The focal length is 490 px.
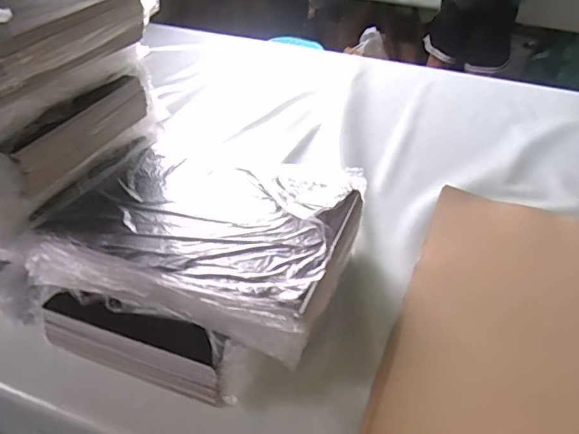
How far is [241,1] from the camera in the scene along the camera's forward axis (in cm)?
236.8

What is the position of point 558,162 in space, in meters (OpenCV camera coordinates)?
(0.554, -0.113, 0.970)

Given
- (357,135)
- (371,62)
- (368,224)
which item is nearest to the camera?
(368,224)

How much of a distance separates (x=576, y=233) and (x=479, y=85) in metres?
0.621

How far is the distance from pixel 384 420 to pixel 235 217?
336 mm

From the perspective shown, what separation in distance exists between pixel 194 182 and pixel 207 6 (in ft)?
5.437

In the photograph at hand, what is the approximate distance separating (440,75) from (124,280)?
101.3 cm

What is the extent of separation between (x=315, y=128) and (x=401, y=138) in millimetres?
193

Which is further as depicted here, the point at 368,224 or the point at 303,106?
the point at 303,106

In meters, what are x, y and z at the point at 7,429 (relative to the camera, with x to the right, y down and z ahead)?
(-0.395, 0.300, 0.722)

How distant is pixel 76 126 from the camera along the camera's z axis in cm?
66.4

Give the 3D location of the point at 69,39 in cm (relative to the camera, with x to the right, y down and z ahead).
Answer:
(-25.5, -20.8, 59.3)

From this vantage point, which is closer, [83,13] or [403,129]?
[83,13]

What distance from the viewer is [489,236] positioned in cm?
75.6

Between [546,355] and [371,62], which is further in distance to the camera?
[371,62]

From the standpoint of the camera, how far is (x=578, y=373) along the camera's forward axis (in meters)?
0.713

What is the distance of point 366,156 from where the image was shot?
1.006 m

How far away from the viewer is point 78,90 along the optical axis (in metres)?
0.675

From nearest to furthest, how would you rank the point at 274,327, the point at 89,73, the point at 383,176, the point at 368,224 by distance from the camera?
the point at 274,327 < the point at 89,73 < the point at 368,224 < the point at 383,176

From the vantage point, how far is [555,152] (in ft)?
3.289

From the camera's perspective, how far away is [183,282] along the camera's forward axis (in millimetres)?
590

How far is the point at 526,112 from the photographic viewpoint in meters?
1.151

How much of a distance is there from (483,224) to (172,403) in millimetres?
534
